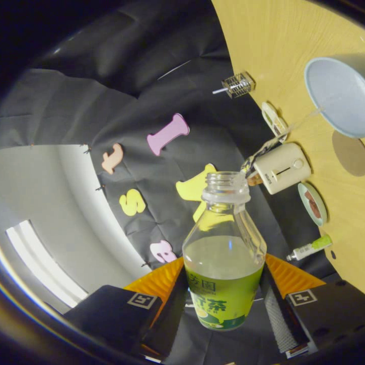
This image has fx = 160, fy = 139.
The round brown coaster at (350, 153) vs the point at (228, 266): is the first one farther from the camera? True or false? true
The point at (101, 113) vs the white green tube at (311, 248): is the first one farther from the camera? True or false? true
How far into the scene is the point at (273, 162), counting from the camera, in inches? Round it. 16
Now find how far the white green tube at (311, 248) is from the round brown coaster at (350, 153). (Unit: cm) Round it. 46
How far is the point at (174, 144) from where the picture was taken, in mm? 902
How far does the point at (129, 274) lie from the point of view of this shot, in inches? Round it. 72
